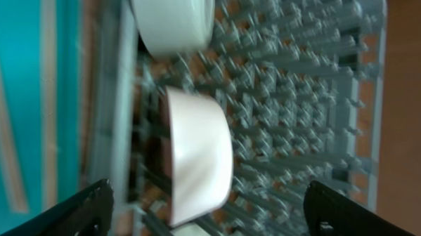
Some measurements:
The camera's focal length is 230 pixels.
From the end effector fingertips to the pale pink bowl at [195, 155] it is 2.7 inches.
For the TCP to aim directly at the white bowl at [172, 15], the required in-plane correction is 1.0 inches left and 2.5 inches up.
